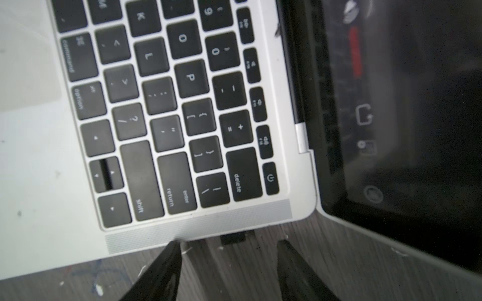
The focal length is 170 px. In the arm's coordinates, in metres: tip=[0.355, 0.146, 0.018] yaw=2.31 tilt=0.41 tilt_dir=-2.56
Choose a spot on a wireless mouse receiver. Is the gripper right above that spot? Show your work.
Wireless mouse receiver: pixel (232, 238)
Where the gripper would land: (232, 244)
Offset right in the picture ≈ 0.001 m
Offset up in the picture ≈ 0.004 m
Picture right, in the arm's axes = (cos(yaw), sin(yaw)) = (cos(2.31), sin(2.31)) = (-0.674, 0.739)
Picture up, in the arm's axes = (-sin(yaw), cos(yaw)) = (-0.739, -0.674)
Move = offset right * picture right + offset up * picture up = 0.001 * (-0.674, 0.739) + 0.004 * (-0.739, -0.674) = (-0.004, -0.002) m
Target = tip + move = (0.355, 0.146) + (-0.004, -0.002) = (0.351, 0.144) m
Length of the move = sqrt((-0.004)^2 + (-0.002)^2) = 0.004 m
Lined up (within 0.02 m)? 0.004 < 0.02, so yes
